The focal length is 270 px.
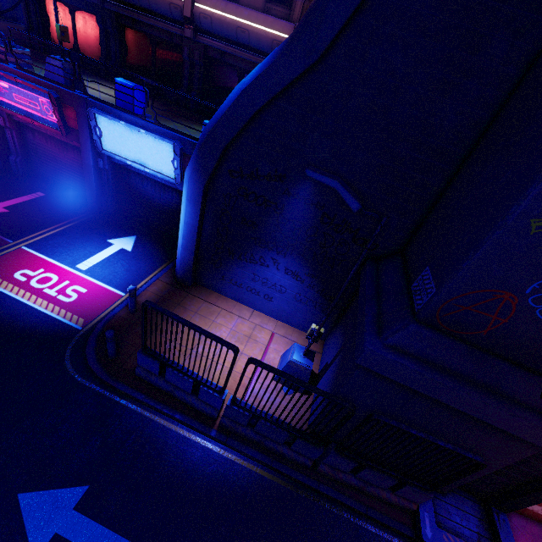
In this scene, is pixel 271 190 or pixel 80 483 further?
pixel 271 190

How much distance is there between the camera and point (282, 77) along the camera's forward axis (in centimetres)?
612

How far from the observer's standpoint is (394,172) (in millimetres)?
6703

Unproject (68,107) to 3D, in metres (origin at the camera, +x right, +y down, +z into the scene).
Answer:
(-7.95, -6.42, 10.62)

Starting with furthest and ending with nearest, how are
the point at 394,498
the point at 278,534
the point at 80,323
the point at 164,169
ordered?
1. the point at 164,169
2. the point at 80,323
3. the point at 394,498
4. the point at 278,534

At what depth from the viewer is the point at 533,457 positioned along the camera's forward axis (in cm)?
608

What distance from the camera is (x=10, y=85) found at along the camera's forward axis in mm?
10305

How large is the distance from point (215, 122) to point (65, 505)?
9.06 metres

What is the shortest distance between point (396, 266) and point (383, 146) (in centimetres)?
299

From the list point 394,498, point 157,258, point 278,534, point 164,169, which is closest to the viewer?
point 278,534

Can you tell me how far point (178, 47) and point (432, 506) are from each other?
20.7m

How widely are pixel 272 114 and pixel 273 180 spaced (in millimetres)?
1634

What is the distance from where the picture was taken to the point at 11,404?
6.30 metres

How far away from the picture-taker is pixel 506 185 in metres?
4.26

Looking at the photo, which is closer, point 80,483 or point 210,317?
point 80,483

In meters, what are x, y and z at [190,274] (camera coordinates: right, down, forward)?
(-3.05, 0.14, 10.21)

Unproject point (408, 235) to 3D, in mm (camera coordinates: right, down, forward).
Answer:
(3743, -979, 7371)

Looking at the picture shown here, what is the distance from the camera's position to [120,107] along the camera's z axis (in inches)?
391

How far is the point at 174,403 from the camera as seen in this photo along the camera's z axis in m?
7.12

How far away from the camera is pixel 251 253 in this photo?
364 inches

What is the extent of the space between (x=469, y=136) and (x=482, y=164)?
1.10 m

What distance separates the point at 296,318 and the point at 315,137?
6.10m

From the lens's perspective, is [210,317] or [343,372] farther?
[210,317]
